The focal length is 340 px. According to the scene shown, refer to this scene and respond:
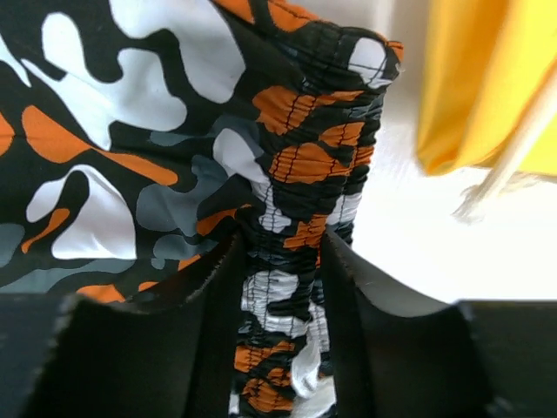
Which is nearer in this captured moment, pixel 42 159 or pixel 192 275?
pixel 192 275

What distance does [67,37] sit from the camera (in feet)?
0.401

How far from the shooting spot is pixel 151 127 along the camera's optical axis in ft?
0.444

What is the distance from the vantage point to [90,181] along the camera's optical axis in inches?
5.94

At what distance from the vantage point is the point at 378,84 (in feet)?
0.352

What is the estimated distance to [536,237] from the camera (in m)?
0.179

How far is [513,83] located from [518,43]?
0.035 feet

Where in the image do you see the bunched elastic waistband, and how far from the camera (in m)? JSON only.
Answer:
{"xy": [284, 217], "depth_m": 0.130}

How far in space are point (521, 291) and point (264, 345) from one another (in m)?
0.158

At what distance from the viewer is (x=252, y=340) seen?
143 millimetres

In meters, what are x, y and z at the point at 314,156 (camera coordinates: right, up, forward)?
(0.010, 0.018, 0.124)

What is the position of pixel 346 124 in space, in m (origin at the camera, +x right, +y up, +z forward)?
(0.021, 0.028, 0.118)

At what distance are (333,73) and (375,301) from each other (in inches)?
2.92

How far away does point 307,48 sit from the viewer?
4.18 inches

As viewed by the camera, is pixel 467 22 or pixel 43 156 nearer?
pixel 467 22

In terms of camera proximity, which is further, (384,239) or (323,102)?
(384,239)

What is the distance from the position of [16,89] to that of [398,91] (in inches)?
6.21

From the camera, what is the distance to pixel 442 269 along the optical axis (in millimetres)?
186
